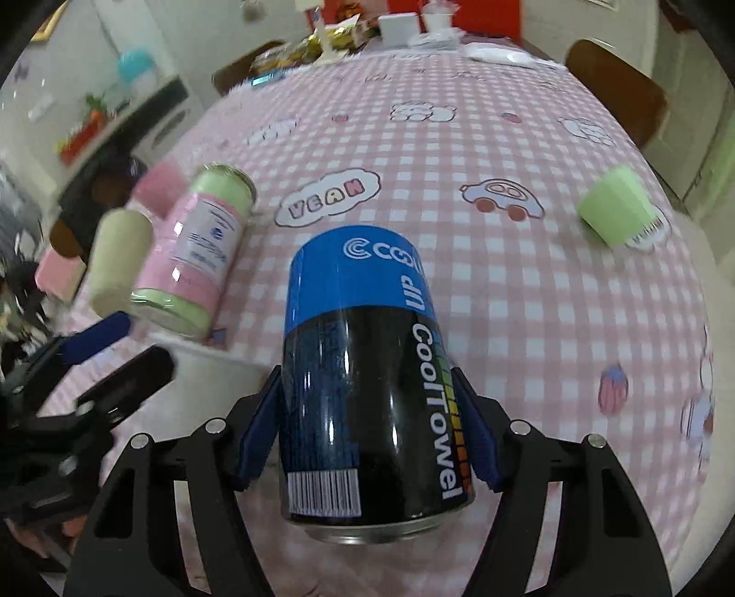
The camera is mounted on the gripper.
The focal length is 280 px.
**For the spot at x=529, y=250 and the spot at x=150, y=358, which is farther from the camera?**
spot at x=529, y=250

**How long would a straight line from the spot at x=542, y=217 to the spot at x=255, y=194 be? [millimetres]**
243

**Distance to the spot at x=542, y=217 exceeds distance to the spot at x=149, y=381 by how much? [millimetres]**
94

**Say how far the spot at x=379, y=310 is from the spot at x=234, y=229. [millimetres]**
162

